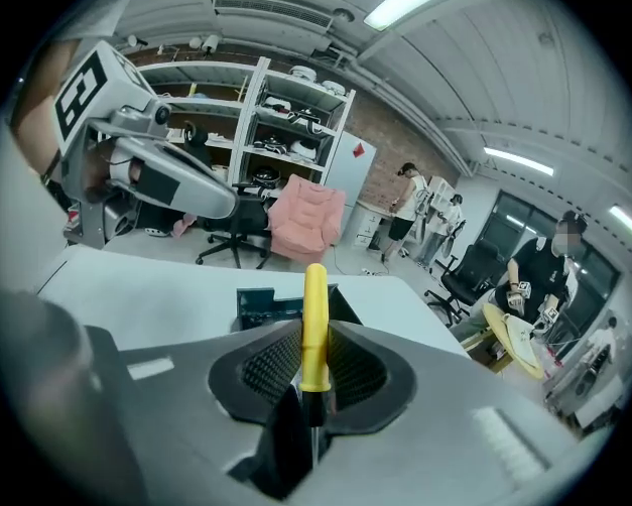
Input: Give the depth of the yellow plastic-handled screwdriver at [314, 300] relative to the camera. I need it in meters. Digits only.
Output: 0.113
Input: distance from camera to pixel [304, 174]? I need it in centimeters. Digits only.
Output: 217.7
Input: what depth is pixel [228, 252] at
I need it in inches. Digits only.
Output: 59.9
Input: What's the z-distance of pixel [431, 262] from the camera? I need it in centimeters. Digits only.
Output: 298.5
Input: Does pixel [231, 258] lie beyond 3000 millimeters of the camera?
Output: No.
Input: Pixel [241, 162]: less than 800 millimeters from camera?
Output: No.
